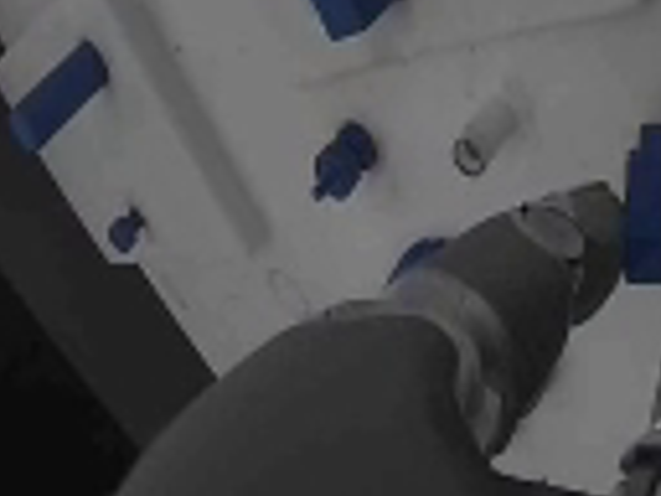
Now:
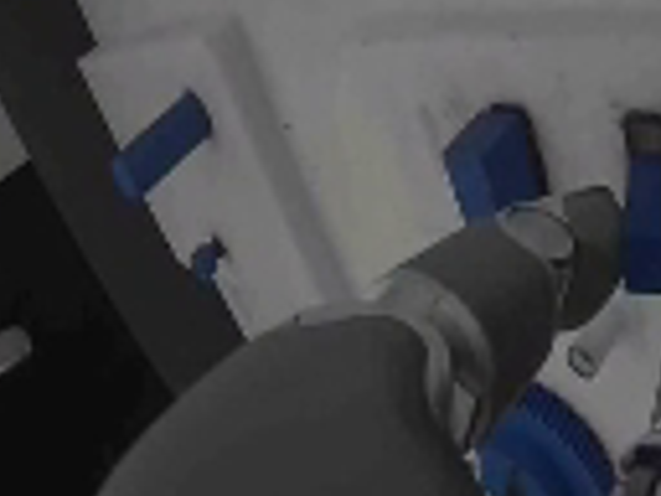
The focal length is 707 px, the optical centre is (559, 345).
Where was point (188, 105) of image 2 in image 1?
[83, 55]
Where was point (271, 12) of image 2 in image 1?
out of view
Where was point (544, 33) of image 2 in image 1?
out of view
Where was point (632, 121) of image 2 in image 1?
out of view
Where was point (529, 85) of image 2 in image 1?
out of view
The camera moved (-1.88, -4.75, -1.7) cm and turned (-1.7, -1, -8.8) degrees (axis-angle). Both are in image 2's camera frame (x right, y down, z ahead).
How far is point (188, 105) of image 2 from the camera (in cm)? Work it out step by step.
In image 1: (83, 55)
Lens distortion: too large to triangulate
Depth: about 23.0 cm
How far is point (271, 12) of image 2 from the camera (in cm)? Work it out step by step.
In image 1: out of view, so can't triangulate
Depth: about 20.2 cm
